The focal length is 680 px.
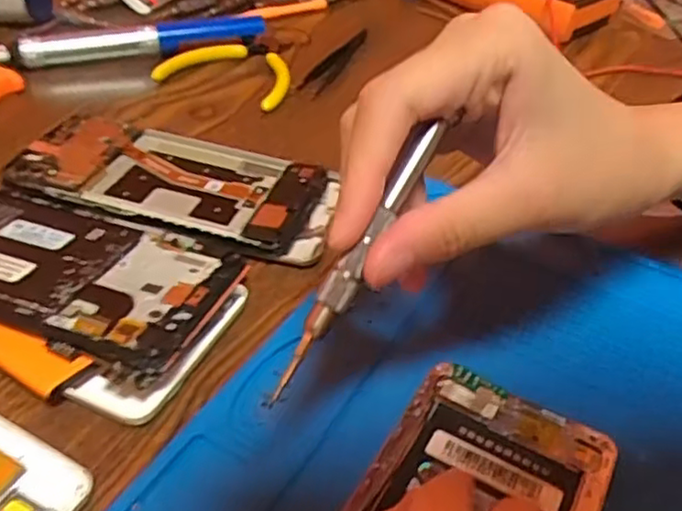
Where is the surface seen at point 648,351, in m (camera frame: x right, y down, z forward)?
(0.129, 0.041, 0.285)

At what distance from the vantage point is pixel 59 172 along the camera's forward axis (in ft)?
1.093

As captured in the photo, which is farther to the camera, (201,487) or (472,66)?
(201,487)

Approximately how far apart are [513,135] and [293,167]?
0.542 ft

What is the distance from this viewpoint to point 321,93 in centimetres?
43.2

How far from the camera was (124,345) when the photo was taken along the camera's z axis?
23.9 centimetres

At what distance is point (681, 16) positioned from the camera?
57.4 centimetres

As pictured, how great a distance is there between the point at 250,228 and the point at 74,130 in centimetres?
13.0

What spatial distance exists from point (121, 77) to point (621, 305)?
1.149 ft

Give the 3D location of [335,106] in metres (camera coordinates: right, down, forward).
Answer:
(-0.004, -0.094, 0.428)

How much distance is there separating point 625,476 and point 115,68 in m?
0.395

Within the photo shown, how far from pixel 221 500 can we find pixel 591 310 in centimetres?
17.8

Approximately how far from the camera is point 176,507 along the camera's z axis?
0.214m

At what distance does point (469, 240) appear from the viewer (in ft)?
0.645

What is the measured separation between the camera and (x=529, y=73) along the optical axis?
196 mm

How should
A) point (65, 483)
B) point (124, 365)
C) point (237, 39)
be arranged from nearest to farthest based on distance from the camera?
point (65, 483) < point (124, 365) < point (237, 39)

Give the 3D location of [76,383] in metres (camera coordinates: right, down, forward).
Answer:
(-0.095, 0.046, 0.242)

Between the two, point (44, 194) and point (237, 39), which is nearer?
point (44, 194)

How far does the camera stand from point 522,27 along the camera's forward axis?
194 mm

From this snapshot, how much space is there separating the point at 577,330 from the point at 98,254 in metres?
0.207

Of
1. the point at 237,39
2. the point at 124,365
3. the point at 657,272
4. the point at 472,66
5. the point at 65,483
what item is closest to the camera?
the point at 472,66

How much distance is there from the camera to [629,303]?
1.000ft
